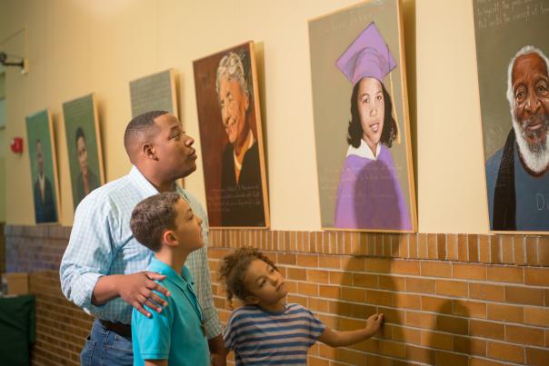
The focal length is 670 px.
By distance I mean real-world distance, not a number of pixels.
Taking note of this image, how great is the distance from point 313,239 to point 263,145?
0.77 metres

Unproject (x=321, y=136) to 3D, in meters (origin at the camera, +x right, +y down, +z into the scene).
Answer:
(0.27, -0.27, 3.90)

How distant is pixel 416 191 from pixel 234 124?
1.61 metres

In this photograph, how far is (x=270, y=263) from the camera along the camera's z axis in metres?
3.40

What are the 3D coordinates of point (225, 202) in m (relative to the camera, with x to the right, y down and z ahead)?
(-0.34, 0.14, 4.75)

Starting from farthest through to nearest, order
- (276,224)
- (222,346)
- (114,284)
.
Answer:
(276,224), (222,346), (114,284)

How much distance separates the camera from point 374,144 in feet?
11.7

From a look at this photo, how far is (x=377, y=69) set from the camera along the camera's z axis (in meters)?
3.52

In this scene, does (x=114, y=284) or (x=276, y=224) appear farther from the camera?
(x=276, y=224)

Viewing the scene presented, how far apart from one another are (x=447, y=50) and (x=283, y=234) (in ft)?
5.26

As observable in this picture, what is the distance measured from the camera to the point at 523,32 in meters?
2.88

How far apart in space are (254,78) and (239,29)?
1.61 feet

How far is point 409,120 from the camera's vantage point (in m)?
3.40

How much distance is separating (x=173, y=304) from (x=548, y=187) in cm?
161

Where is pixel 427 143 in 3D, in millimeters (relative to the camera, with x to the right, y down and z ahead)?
(761, -199, 3346)

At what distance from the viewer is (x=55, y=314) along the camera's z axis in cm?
725

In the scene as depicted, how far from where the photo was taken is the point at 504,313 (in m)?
3.00

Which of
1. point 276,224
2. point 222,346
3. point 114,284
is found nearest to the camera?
point 114,284

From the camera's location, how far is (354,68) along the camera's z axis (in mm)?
3662

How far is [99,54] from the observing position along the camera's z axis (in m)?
6.57

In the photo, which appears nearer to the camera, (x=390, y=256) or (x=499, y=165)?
(x=499, y=165)

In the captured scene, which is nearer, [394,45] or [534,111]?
[534,111]

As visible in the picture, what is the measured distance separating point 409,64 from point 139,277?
1.78 meters
